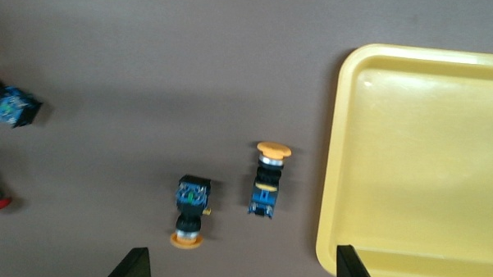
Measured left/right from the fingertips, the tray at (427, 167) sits 20.2 cm right.
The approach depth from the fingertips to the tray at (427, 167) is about 20.2 cm.
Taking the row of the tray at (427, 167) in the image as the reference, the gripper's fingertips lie below it.
